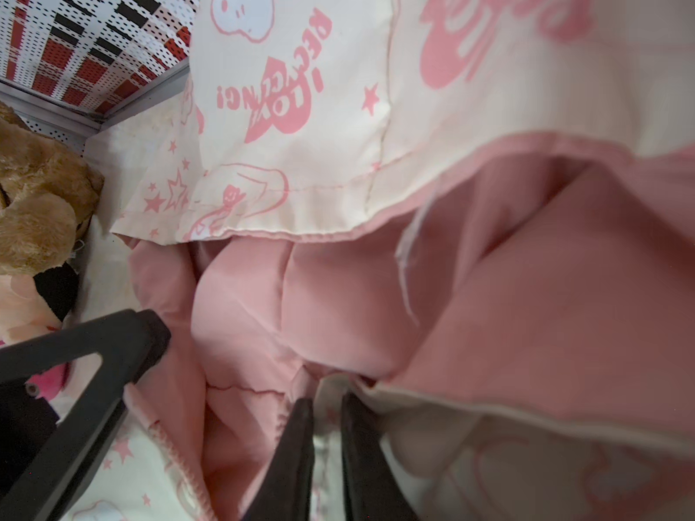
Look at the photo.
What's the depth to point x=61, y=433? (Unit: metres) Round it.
0.09

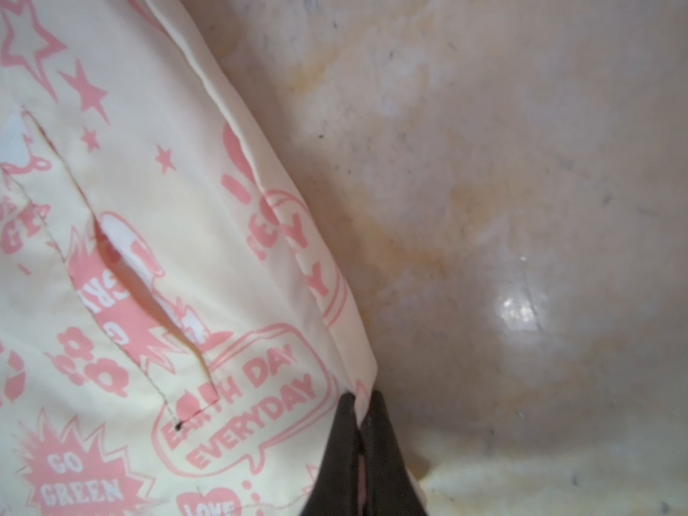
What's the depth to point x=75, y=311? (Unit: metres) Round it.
0.10

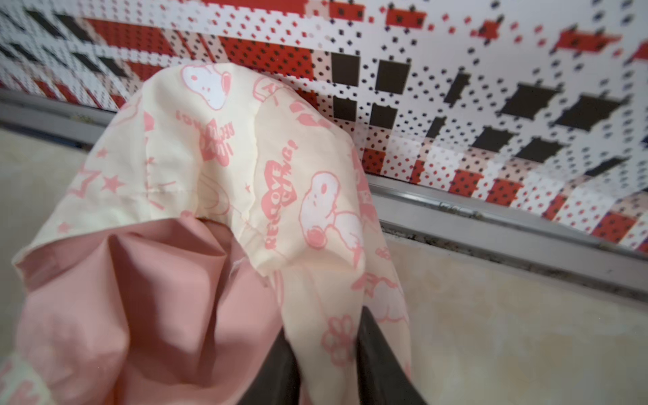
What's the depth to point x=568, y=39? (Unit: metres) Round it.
0.10

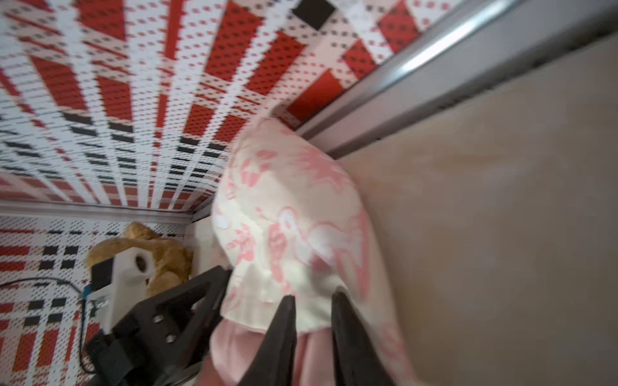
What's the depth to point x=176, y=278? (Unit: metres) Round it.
0.43

